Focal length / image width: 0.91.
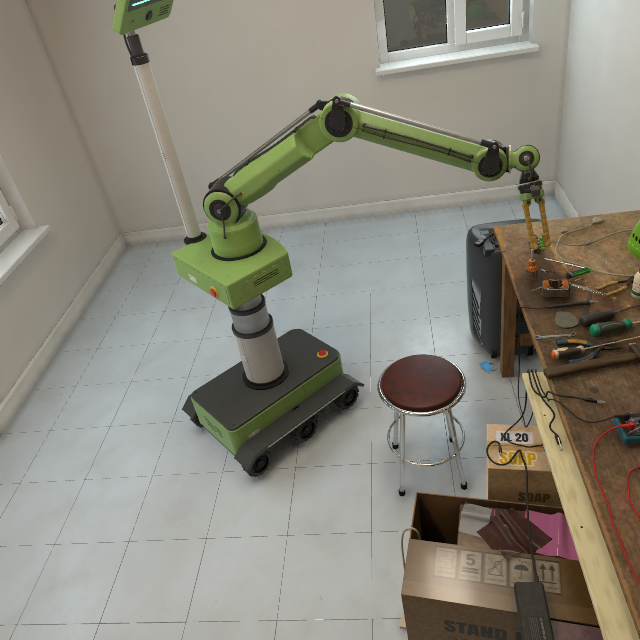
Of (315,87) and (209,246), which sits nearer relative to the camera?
(209,246)

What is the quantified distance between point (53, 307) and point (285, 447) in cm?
172.1

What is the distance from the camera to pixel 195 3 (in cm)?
325.0

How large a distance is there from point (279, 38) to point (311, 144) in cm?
182.6

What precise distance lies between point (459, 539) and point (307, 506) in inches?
28.18

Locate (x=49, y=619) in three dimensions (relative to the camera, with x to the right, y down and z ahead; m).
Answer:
(-0.909, 1.007, 1.974)

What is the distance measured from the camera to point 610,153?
2766 millimetres

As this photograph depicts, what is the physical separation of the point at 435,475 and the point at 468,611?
75.2cm

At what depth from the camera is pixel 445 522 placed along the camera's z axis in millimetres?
1768

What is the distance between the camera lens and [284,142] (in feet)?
5.975

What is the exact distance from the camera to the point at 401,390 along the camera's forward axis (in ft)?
6.325

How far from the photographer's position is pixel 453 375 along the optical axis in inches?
76.70

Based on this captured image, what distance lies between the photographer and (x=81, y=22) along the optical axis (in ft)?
10.978

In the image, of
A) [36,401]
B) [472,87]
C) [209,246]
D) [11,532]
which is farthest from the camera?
[472,87]

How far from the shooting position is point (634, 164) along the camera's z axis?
250.1cm

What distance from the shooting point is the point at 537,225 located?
2.142m

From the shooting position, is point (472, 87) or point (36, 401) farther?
point (472, 87)

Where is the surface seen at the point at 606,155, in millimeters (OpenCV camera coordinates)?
(1376, -790, 2820)

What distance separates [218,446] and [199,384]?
1.447ft

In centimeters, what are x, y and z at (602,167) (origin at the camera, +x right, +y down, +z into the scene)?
(139.0, -75.0, 289.0)

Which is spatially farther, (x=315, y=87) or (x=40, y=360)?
(x=315, y=87)

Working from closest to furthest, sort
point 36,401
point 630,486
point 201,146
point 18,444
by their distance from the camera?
1. point 630,486
2. point 18,444
3. point 36,401
4. point 201,146

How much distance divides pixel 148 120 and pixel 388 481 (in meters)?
2.704
